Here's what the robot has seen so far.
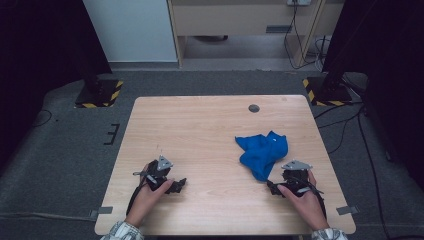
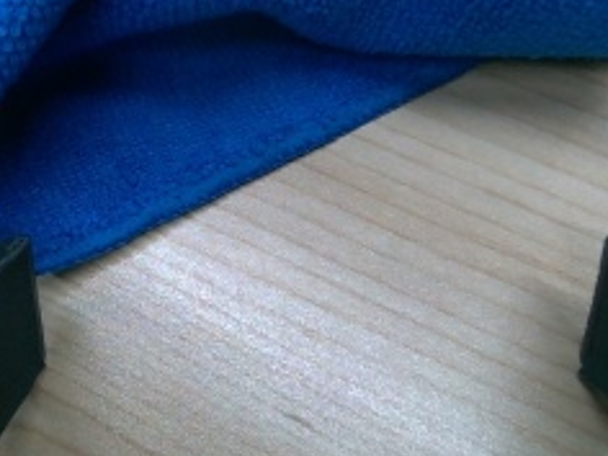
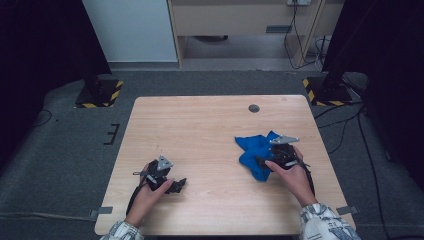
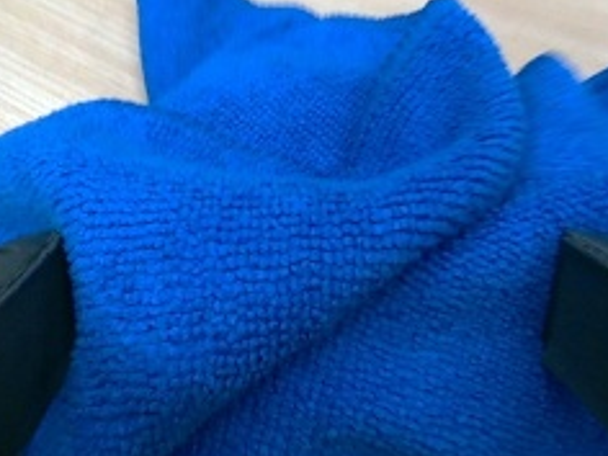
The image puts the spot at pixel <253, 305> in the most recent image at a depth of 8.1 cm.
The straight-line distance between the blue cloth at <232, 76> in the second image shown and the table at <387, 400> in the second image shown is 7.3 cm.
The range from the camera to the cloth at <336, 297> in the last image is 8.4 cm.
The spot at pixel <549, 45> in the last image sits 18.9 cm from the camera.
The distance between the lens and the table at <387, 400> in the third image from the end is 9.5 cm.
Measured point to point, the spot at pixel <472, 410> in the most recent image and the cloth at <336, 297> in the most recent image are 3.0 cm apart.
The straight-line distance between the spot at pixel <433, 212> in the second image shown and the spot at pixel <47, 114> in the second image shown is 8.1 cm.
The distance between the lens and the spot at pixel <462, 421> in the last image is 9.2 cm.
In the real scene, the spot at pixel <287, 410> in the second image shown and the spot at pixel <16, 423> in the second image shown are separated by 4.5 cm, point to point.
